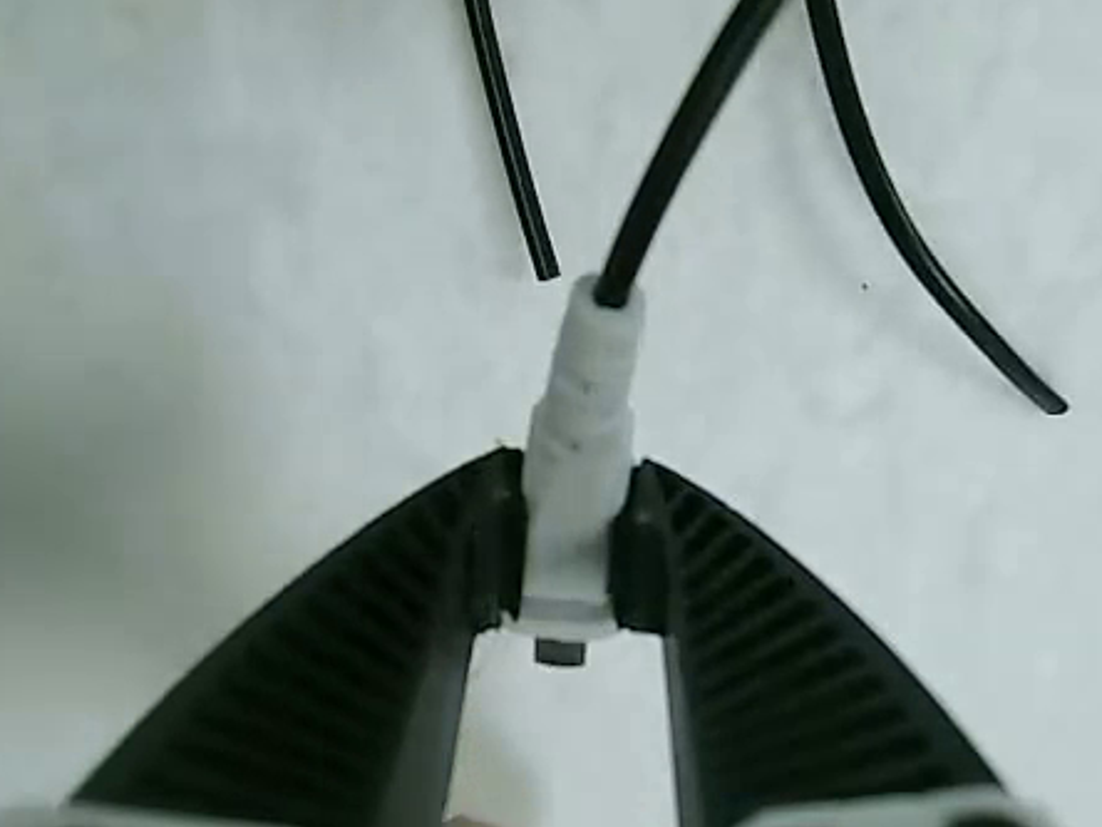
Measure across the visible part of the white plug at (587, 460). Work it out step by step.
Physical span: about 1.3 cm
Endpoints: (524, 454), (635, 466)
Span in the image = sqrt((635 - 524)^2 + (466 - 454)^2) = 112 px
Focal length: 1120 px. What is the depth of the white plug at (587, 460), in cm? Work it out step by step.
Depth = focal length * physical span / span in the image = 1120 * 1.3 / 112 = 13.0 cm
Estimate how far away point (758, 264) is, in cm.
23.0
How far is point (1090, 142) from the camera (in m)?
0.221
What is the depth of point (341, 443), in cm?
24.3
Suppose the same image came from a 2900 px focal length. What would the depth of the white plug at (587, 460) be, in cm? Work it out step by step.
Depth = focal length * physical span / span in the image = 2900 * 1.3 / 112 = 33.7 cm
